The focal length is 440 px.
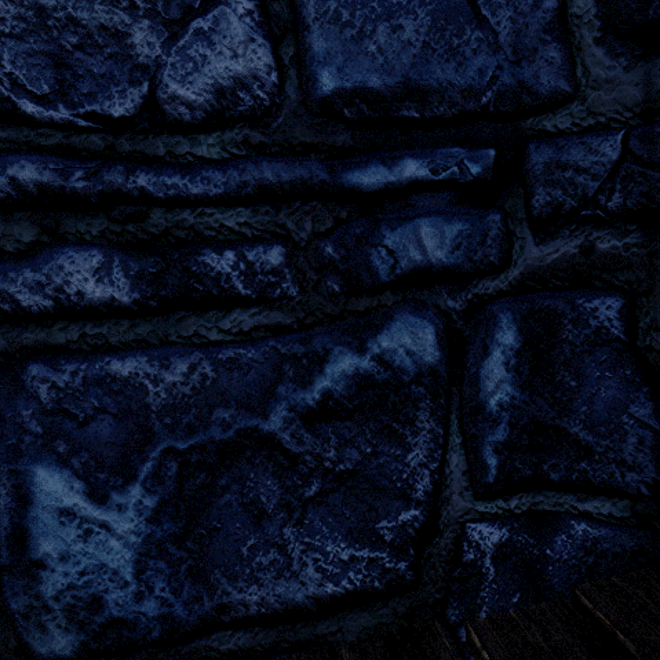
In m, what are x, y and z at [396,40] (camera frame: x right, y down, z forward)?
(0.16, -0.72, 1.05)

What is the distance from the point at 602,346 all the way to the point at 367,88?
925mm

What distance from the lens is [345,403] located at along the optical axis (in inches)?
46.1

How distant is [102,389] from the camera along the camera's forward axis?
1.07 meters

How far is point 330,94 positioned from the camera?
105cm

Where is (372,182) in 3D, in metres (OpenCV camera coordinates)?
(0.11, -0.38, 1.10)

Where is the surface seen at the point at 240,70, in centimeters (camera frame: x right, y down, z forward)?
(-21, -61, 101)

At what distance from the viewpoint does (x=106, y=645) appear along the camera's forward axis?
1.17 m

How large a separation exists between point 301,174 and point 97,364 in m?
0.67

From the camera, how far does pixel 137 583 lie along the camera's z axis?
115 cm

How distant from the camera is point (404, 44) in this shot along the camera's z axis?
1.06 m

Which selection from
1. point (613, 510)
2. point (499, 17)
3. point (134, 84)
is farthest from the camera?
point (613, 510)

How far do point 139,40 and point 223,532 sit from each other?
47.2 inches

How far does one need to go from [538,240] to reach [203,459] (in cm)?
105

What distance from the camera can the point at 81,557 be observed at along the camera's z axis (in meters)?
1.12

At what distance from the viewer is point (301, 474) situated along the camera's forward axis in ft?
3.88

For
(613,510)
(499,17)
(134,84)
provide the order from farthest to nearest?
1. (613,510)
2. (499,17)
3. (134,84)

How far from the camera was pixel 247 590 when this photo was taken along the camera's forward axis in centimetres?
121

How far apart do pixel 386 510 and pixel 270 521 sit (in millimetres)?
314

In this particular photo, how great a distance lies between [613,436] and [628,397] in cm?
12

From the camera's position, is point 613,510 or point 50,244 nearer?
point 50,244

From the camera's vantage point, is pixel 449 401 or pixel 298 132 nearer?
pixel 298 132

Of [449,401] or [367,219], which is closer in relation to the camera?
[367,219]
